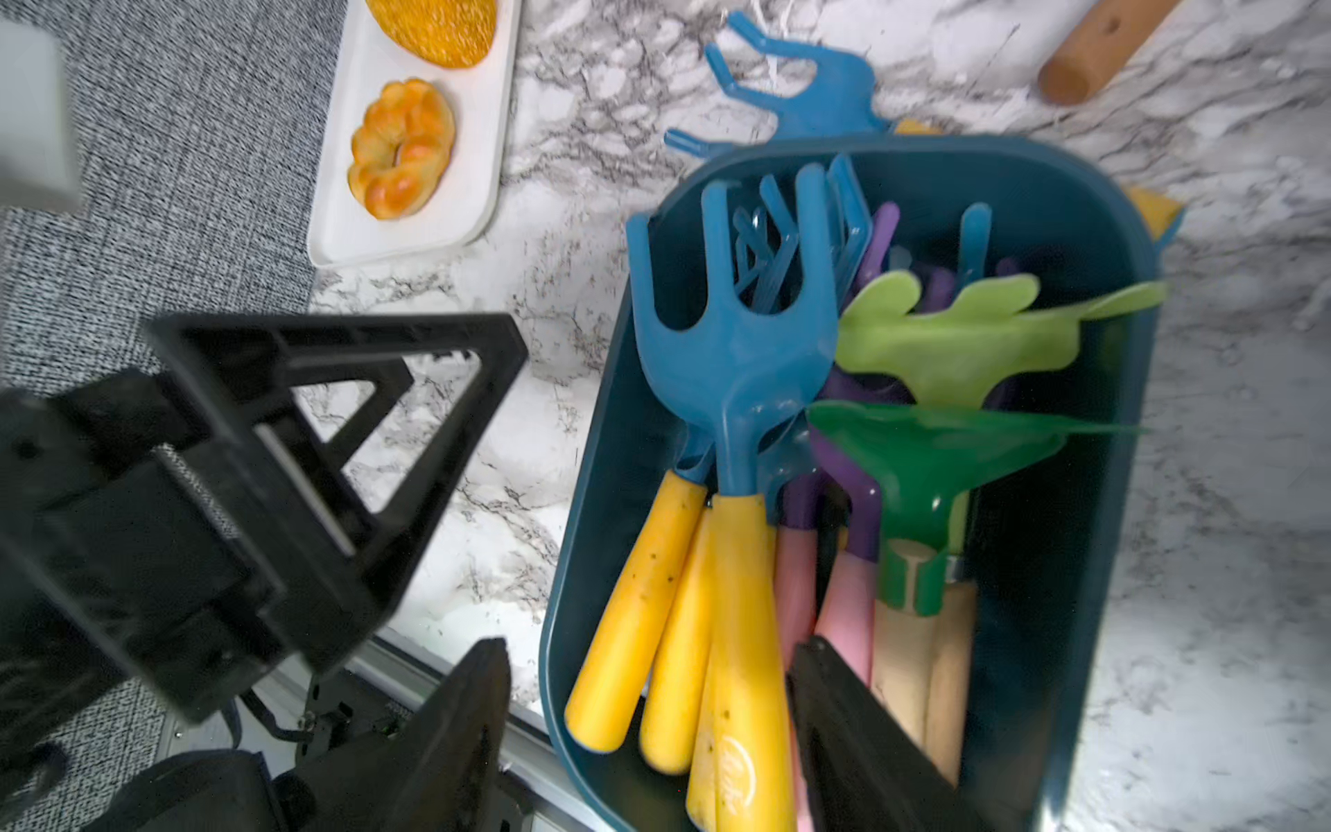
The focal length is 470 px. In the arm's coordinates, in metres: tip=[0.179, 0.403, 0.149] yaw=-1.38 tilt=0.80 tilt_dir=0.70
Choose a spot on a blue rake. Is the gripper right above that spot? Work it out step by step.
Blue rake: pixel (735, 403)
Spot straight below the gripper: (741, 609)
Error right in the picture ≈ 0.004 m
Error up in the picture ≈ 0.062 m
Picture right, in the arm's axes = (cos(yaw), sin(yaw)) = (cos(-1.38), sin(-1.38)) = (0.190, -0.982)
Picture up, in the arm's axes = (-sin(yaw), cos(yaw)) = (0.982, 0.190)
Move = error right * picture right + error up * picture up = 0.004 * (0.190, -0.982) + 0.062 * (0.982, 0.190) = (0.062, 0.008) m
Target = tip + move = (0.179, 0.403) + (0.062, 0.008) = (0.241, 0.411) m
Distance to move = sqrt(0.062^2 + 0.008^2) = 0.063 m
Lined up (within 0.02 m)? 0.063 >= 0.02, so no
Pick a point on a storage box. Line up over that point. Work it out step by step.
Storage box: pixel (583, 546)
Spot straight below the gripper: (741, 609)
Error right in the picture ≈ -0.068 m
Error up in the picture ≈ 0.016 m
Picture right, in the arm's axes = (cos(yaw), sin(yaw)) = (cos(-1.38), sin(-1.38)) = (0.190, -0.982)
Picture up, in the arm's axes = (-sin(yaw), cos(yaw)) = (0.982, 0.190)
Move = error right * picture right + error up * picture up = -0.068 * (0.190, -0.982) + 0.016 * (0.982, 0.190) = (0.003, 0.070) m
Target = tip + move = (0.179, 0.403) + (0.003, 0.070) = (0.182, 0.473) m
Distance to move = sqrt(0.003^2 + 0.070^2) = 0.070 m
Already lined up (within 0.02 m)? 0.070 >= 0.02, so no
